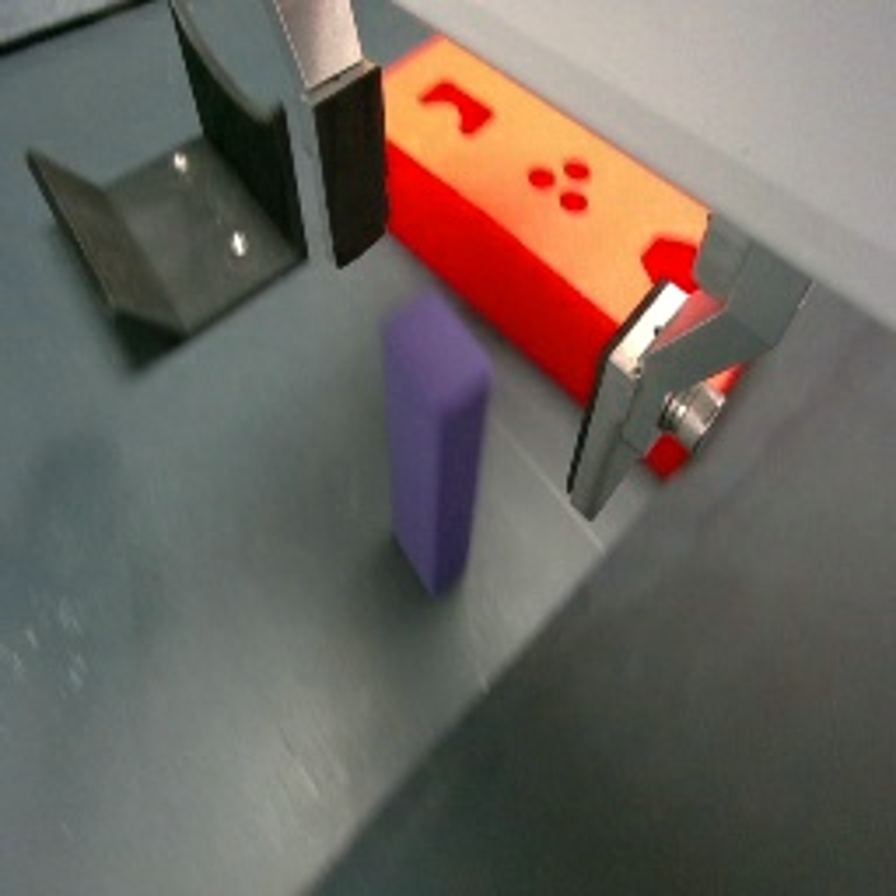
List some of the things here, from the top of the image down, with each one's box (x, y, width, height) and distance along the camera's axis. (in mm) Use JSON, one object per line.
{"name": "black metal bracket", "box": [28, 0, 280, 336], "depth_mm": 317}
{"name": "red box with holes", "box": [385, 38, 322, 364], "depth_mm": 262}
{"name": "purple rectangular block", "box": [385, 294, 105, 298], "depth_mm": 157}

